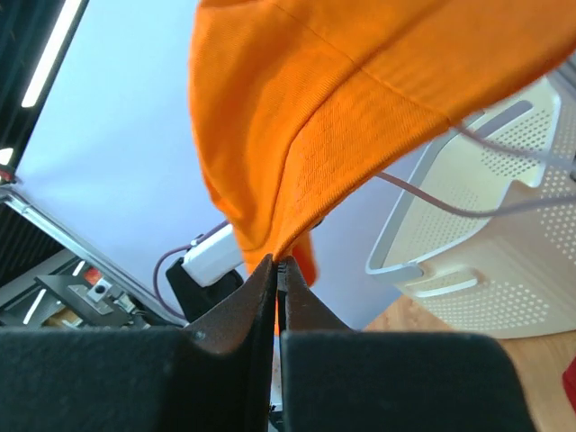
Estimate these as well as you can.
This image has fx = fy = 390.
point [223, 319] depth	0.085 m
excess range of point [183, 137] relative to point [524, 211]	0.464 m
sensor-to-point [512, 353] distance	0.515 m
extra camera distance point [53, 205] compared to point [414, 310]	0.232 m
